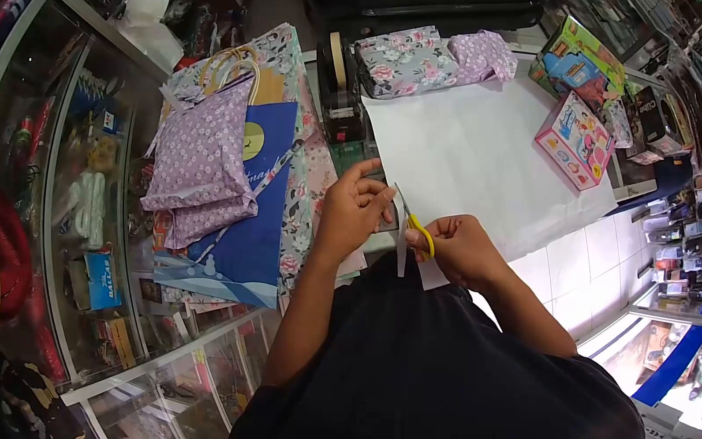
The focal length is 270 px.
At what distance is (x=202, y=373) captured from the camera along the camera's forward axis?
61.1 cm

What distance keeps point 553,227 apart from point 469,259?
0.23m

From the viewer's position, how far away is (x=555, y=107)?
0.39 meters

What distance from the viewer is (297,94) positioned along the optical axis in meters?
0.42

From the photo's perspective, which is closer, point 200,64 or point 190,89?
point 190,89

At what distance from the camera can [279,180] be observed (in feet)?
1.32

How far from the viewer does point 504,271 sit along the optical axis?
28.8cm

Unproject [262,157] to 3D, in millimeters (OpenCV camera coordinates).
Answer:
(-143, -100, 415)

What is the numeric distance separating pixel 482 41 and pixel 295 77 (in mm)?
347

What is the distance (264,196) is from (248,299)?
0.16m

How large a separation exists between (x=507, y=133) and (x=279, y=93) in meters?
0.40

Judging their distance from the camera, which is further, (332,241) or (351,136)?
(351,136)

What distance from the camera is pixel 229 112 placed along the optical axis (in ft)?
1.17

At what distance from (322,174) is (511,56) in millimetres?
405

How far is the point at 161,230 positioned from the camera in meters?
0.41

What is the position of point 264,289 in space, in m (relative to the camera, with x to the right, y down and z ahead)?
(-0.129, 0.104, 0.380)

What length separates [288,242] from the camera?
40.0 centimetres

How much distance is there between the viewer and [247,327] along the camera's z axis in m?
1.05

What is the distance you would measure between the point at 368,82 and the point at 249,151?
0.741 feet

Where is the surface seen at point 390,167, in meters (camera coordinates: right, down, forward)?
(0.054, -0.072, 0.371)
